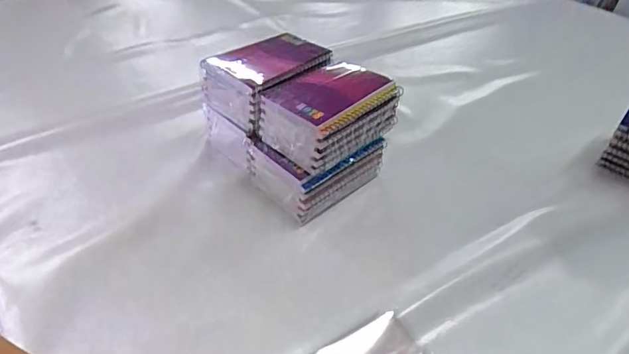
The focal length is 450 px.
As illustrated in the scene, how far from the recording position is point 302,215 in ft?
1.602

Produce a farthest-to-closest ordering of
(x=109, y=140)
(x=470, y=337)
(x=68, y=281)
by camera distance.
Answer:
(x=109, y=140) > (x=68, y=281) > (x=470, y=337)

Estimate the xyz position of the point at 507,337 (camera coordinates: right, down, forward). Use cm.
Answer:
(16.4, 13.7, 38.6)

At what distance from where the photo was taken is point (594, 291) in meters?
0.438

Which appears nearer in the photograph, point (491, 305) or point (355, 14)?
point (491, 305)

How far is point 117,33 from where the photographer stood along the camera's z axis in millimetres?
863

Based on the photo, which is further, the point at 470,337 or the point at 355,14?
the point at 355,14

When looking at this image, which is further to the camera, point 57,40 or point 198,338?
point 57,40

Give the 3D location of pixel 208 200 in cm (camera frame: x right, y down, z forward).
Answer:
(-12.2, 2.7, 51.9)

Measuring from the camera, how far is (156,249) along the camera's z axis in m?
0.466

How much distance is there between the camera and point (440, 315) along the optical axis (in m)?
0.402

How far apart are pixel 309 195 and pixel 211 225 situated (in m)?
0.113

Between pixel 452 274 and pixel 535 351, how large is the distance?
0.319ft

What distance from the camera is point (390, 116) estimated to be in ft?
1.698

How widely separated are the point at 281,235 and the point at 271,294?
0.243 feet

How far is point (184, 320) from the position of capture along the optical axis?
0.399m

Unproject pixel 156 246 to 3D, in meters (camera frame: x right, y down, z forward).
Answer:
(-0.164, 0.072, 0.470)

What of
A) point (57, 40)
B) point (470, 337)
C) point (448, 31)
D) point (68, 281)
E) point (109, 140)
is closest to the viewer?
point (470, 337)

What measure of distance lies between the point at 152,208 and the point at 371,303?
26.6 centimetres

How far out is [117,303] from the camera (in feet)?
1.342

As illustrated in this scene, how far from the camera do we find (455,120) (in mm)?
720

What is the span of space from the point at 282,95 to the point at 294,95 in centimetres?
1.3

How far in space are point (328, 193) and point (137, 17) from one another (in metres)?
0.625
